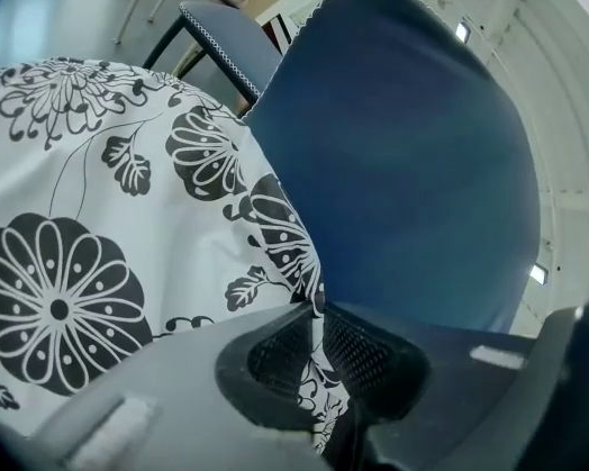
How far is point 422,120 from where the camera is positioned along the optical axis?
0.106 metres

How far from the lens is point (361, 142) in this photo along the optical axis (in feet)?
0.428

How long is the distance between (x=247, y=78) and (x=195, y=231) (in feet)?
1.168

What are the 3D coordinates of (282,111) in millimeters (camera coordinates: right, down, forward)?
(-15, -125, 148)

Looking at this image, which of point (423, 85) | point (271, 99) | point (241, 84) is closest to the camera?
point (423, 85)

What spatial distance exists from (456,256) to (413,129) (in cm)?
12.5

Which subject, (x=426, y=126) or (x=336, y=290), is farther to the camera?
(x=336, y=290)

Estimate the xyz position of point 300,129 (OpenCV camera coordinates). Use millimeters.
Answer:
(4, -103, 147)

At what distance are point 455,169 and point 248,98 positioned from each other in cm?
40.7

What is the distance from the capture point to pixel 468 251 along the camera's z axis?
118mm

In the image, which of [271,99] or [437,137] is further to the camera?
[271,99]

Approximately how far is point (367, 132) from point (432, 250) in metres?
0.125

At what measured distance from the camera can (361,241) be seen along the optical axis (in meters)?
0.153

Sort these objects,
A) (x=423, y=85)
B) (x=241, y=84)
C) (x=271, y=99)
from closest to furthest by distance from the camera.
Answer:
(x=423, y=85) → (x=271, y=99) → (x=241, y=84)

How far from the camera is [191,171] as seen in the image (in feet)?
0.365

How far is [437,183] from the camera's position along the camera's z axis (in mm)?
117

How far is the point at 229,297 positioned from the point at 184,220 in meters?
0.064

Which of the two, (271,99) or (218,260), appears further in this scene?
(271,99)

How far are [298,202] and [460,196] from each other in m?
0.158

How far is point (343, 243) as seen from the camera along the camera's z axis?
159 millimetres

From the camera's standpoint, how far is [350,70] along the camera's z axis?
0.104 m

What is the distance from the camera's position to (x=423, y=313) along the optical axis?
142mm

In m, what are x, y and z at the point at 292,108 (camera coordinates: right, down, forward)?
(-0.004, -0.124, 0.142)
